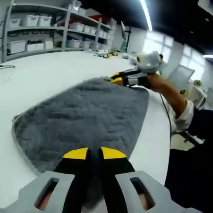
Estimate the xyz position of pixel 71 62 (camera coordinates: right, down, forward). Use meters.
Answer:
(-0.223, -0.296, 0.591)

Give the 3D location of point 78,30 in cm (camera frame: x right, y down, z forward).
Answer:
(-72.6, -217.2, 219.5)

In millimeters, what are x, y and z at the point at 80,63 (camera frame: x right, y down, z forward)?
(-162, -270, 579)

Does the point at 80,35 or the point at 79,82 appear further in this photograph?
the point at 80,35

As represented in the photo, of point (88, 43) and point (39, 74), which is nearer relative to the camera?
point (39, 74)

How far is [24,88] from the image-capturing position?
22.7 cm

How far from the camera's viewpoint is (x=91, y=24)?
9.728 ft

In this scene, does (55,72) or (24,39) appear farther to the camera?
(24,39)

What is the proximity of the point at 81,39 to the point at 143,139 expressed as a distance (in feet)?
13.390

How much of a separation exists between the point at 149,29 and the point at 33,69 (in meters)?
5.971

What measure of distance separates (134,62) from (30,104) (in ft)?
3.594

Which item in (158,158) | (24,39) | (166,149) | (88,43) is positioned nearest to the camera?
(158,158)

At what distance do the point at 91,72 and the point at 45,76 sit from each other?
21.0cm

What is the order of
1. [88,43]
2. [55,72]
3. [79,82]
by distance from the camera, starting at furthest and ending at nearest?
[88,43], [55,72], [79,82]

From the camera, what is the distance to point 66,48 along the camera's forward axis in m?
2.244

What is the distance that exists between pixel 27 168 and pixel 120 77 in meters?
0.357

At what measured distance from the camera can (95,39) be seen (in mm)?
3008

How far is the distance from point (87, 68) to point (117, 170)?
1.697 ft

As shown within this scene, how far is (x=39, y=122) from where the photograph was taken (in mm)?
122

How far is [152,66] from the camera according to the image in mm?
290

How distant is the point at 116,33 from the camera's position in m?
4.343

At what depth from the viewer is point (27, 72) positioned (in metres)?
0.336

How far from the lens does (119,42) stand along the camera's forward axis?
4.542 meters
